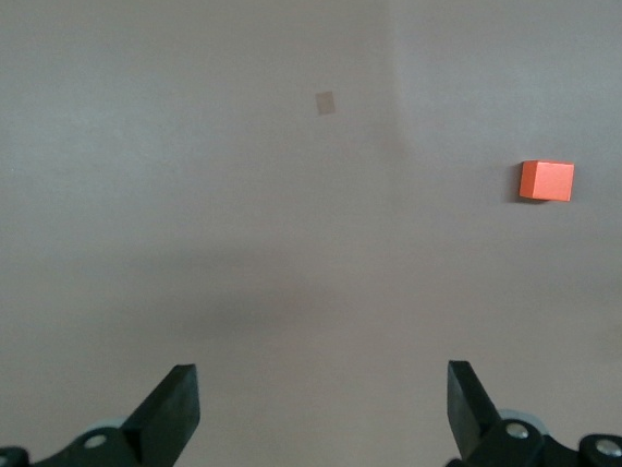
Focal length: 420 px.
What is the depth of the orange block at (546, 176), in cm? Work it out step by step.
Actual span ≈ 4.9 cm
Endpoints: (545, 198), (548, 160)
Apparent span = √((548 - 545)² + (198 - 160)²) = 38 px
Depth = focal length × actual span / apparent span = 420 × 4.9 / 38 = 54.2 cm
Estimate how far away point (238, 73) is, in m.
0.57
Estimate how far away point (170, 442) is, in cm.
12.9
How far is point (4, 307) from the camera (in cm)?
61.6
